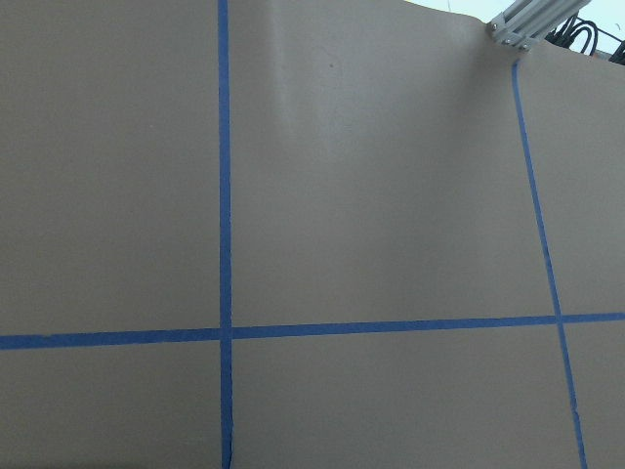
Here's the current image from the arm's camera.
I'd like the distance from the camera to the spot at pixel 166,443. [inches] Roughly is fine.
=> It's 14 in away.
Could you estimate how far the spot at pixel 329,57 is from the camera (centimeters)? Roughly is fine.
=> 50 cm from the camera.
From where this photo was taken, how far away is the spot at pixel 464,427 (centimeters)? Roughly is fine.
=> It's 45 cm away.
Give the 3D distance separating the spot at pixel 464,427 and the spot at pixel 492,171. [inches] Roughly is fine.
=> It comes to 12 in.
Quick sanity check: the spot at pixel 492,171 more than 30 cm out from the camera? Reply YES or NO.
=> YES
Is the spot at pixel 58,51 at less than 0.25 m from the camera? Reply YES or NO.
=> NO
